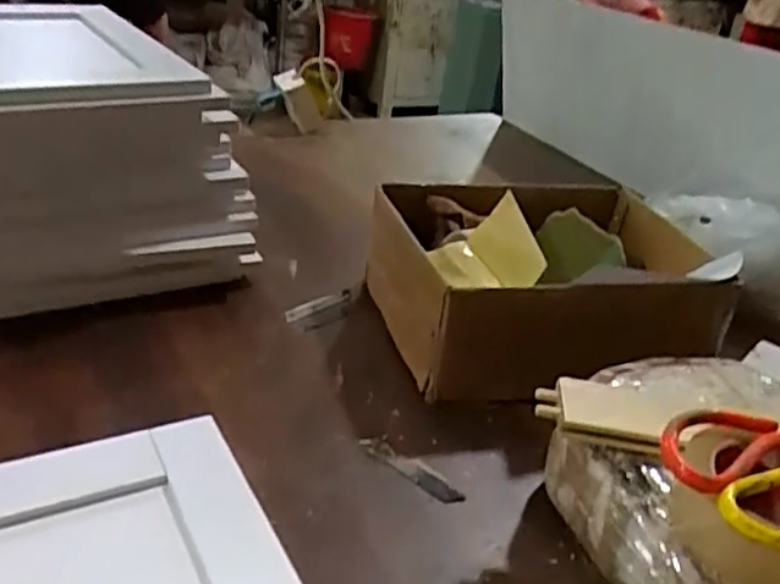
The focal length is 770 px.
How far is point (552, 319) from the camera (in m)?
0.731
